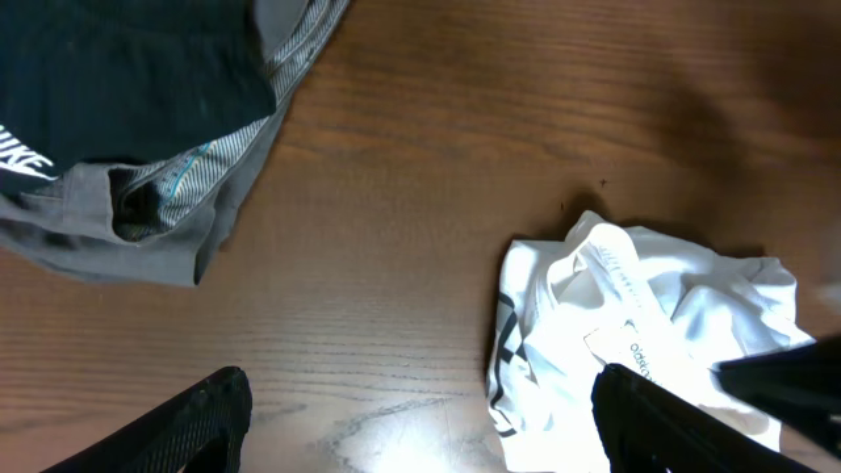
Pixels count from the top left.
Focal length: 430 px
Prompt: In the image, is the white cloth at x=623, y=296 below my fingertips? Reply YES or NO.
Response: NO.

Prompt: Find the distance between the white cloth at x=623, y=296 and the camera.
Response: Depth: 270 mm.

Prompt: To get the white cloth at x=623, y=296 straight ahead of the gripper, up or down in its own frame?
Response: You'd move down.

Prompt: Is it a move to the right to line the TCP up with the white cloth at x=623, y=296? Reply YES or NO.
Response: YES

